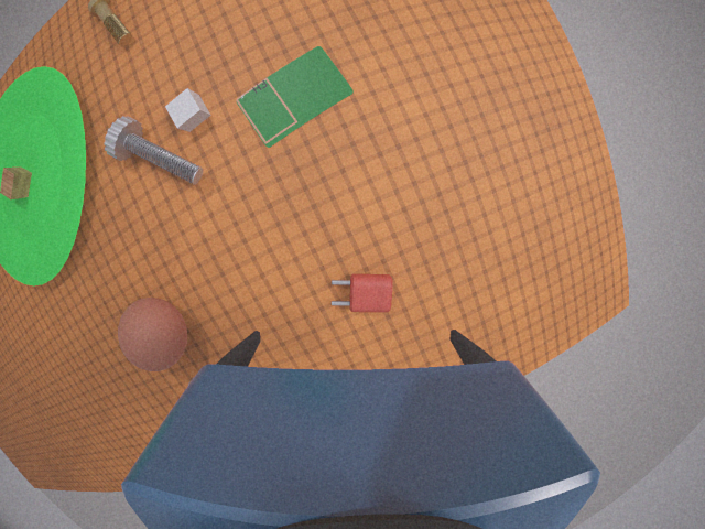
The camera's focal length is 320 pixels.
How far sideways must you move the gripper to be aligned with the plate near [53, 179]? A rough figure will do. Tell me briefly.
Looks like 33 cm to the left.

how much further forward from fingertips to the bolt near [110, 21]
A rough figure will do. Tell me briefly.
8 cm in the pointing direction.

How far must the end effector travel sideways and vertically to aim directly at the cube near [187, 110]? A rough figure will do. Tell me briefly.
Shift it 13 cm to the left and 15 cm up.

Lining up with the bolt near [110, 21] — what's the left/right and up/down move for the gripper? A rough figure will do. Reply in plain English.
24 cm to the left and 26 cm up in the gripper frame.

How should the jaws travel relative to themselves to get to the ball near [152, 334]? A rough figure will do. Use a full sentence.
I'd say 16 cm to the left, 3 cm down and 5 cm forward.

State the gripper-frame displacement from the fingertips to the bolt near [128, 141]. A rough figure will do. Use a full sentence.
That's 19 cm to the left, 13 cm up and 8 cm forward.

